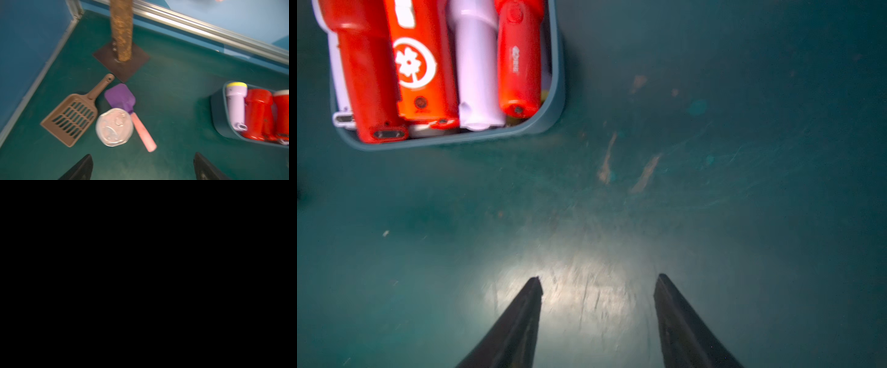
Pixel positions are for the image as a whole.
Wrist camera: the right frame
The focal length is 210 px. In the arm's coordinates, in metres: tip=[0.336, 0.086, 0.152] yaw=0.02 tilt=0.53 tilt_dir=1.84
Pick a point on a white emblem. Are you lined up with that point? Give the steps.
White emblem: pixel (415, 64)
Where the gripper would land: (613, 232)
Error right in the image ≈ -0.146 m
Error up in the image ≈ 0.132 m
Image right, in the arm's axes = (cos(yaw), sin(yaw)) = (cos(0.02), sin(0.02)) = (1.000, 0.020)
Image up, in the arm's axes = (-sin(yaw), cos(yaw)) = (-0.020, 1.000)
Move = error right × image right + error up × image up = -0.146 × (1.000, 0.020) + 0.132 × (-0.020, 1.000) = (-0.149, 0.129) m
New position = tip + move = (0.336, 0.086) + (-0.149, 0.129) = (0.187, 0.215) m
Length of the move = √((-0.149)² + 0.129²) = 0.197 m
Lined up (within 0.02 m)? 0.197 ≥ 0.02, so no
